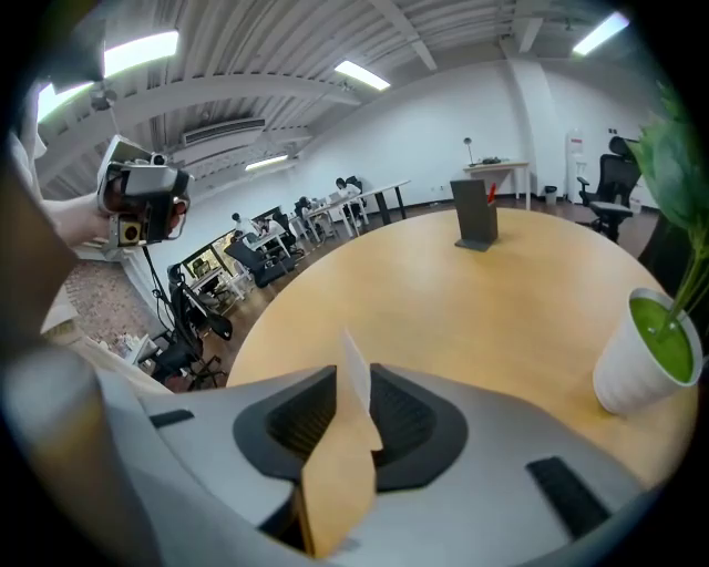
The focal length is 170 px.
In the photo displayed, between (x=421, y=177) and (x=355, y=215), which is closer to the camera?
(x=421, y=177)

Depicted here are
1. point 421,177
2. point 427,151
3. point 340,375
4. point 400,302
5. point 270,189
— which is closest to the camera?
point 340,375

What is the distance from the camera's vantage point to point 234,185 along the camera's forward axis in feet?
12.06

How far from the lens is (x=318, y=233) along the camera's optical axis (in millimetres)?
4582

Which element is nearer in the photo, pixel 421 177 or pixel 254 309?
pixel 254 309

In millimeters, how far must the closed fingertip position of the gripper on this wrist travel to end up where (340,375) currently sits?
148

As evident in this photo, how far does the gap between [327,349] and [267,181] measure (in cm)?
619.4

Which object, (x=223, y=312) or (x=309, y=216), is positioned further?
(x=309, y=216)

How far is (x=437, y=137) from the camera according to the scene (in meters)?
2.44

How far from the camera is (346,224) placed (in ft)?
11.20

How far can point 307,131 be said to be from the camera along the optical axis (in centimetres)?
350.0

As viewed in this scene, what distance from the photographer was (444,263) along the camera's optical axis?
0.35m

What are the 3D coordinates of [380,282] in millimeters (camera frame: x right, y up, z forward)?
(66, -3, 387)

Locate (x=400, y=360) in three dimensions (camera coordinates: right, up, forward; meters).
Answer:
(0.066, -0.109, 0.212)

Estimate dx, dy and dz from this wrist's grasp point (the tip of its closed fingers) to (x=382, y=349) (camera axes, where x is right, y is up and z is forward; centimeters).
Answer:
(5.2, -4.9, 13.2)

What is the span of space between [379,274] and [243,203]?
5.68 metres

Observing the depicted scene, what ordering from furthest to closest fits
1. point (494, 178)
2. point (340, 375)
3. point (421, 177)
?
point (421, 177) → point (494, 178) → point (340, 375)

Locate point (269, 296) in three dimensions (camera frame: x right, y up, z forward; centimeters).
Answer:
(-139.2, -24.7, 263.5)

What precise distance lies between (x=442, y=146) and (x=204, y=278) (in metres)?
5.12

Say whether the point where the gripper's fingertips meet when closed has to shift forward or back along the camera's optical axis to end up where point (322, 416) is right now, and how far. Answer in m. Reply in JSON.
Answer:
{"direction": "back", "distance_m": 0.020}

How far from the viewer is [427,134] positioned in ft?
8.19

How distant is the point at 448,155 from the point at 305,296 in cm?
385.6

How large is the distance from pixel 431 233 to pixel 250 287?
3.98 metres

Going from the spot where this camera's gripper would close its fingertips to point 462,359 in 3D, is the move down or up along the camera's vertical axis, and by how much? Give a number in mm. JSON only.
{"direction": "down", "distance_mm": 45}

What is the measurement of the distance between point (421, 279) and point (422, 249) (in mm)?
140

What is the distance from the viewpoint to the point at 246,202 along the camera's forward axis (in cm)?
435.0

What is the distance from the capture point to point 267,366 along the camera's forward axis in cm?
29.2
